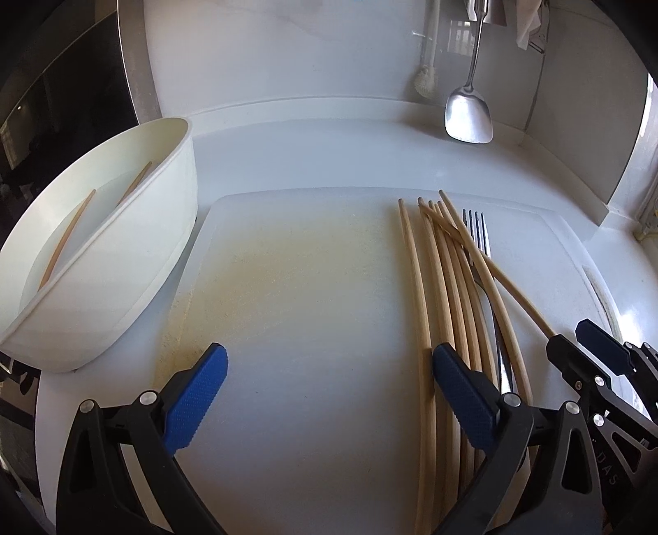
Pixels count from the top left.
Question: how far past the point at column 278, row 289 is the point at column 138, row 142, depth-wise
Answer in cm. No need to be exact. Leave out the unit.
Answer: 7

Question: If I'm looking through this camera, how far away is the point at column 129, row 195 in cm? No need to be exact. Leave out the unit.
Answer: 9

Question: Next: the point at column 242, row 403 or the point at column 492, row 397, which is closer to the camera?
Answer: point at column 492, row 397

Question: Which of the two, the point at column 219, row 324 or the point at column 318, row 261, is further from the camera?
Answer: point at column 318, row 261

Question: What is the distance between the point at column 242, row 403 and the point at column 219, row 324, measured point to point in cm? No need to be exact. Leave out the unit.
Answer: 5

